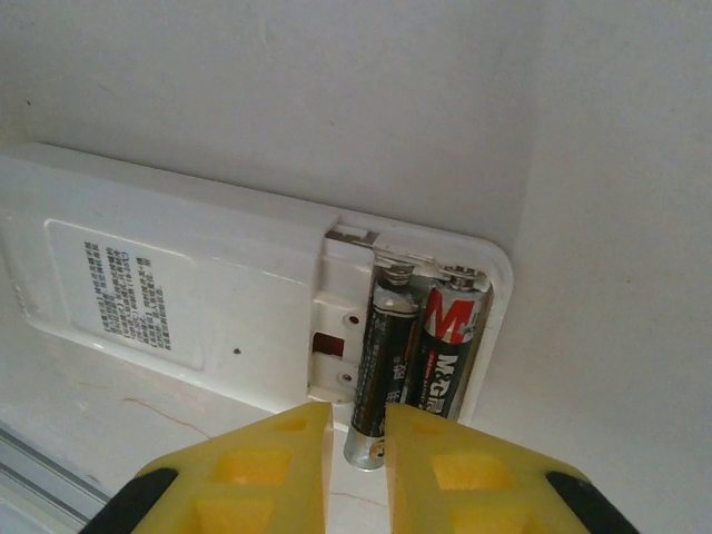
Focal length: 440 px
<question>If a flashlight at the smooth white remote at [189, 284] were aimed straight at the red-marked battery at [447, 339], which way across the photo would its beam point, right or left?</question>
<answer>right</answer>
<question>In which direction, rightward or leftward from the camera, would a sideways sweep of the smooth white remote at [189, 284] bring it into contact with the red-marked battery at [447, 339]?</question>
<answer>rightward</answer>
